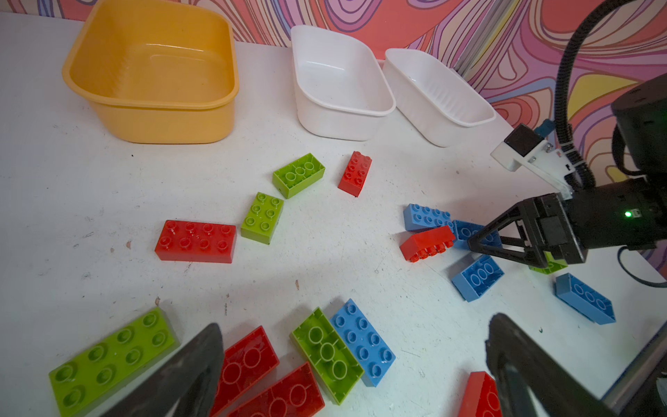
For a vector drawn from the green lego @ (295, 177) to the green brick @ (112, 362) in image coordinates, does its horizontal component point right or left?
left
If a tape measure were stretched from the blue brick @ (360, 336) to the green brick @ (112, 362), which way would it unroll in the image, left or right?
left
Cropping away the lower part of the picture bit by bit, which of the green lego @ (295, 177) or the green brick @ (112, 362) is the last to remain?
the green lego
